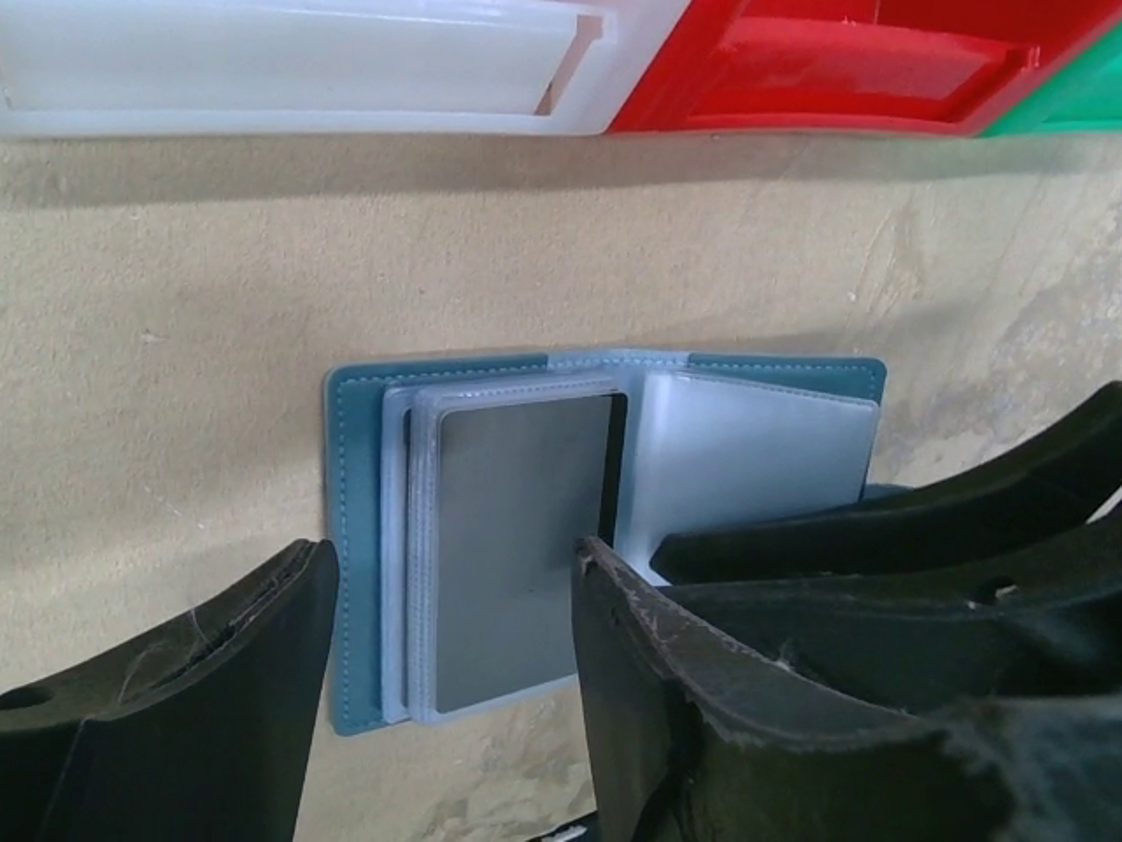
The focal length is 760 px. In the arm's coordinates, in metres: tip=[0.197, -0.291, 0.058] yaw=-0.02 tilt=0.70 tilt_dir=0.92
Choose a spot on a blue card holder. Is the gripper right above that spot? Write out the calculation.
Blue card holder: at (831, 376)
Going straight down, the gripper lands at: (381, 488)
Error right in the picture ≈ 0.153 m
Error up in the picture ≈ 0.015 m
Picture right, in the arm's axes = (cos(yaw), sin(yaw)) = (cos(-0.02), sin(-0.02)) = (1.000, -0.020)
Picture up, in the arm's axes = (-sin(yaw), cos(yaw)) = (0.020, 1.000)
Move = error right * picture right + error up * picture up = 0.153 * (1.000, -0.020) + 0.015 * (0.020, 1.000) = (0.153, 0.012) m
New position = tip + move = (0.197, -0.291) + (0.153, 0.012) = (0.350, -0.279) m
Length of the move = sqrt(0.153^2 + 0.012^2) = 0.153 m
Lined up (within 0.02 m)? 0.153 >= 0.02, so no
